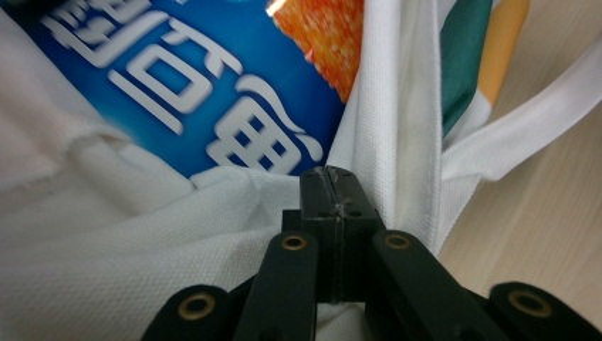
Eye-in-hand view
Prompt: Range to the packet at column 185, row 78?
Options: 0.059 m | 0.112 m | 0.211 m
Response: 0.112 m

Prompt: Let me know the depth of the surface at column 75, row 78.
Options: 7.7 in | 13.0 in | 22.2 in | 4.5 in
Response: 4.5 in

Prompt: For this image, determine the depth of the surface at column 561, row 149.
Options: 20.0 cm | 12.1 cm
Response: 20.0 cm

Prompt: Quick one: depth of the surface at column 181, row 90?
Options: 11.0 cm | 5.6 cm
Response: 11.0 cm

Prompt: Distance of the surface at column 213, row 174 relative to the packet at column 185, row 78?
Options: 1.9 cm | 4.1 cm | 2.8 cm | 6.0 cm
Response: 4.1 cm

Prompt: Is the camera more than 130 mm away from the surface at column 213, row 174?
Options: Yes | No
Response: No

